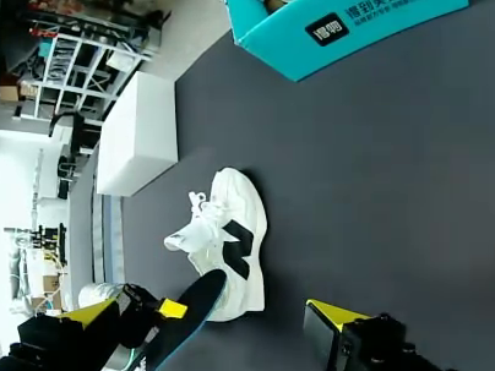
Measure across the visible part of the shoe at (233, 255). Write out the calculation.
Physical span: about 25.0 cm
Edges: (196, 193), (264, 307)
Span in the image = sqrt((264 - 196)^2 + (307 - 193)^2) = 133 px
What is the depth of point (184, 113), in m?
0.725
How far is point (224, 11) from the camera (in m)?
1.904
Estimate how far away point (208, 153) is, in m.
0.620
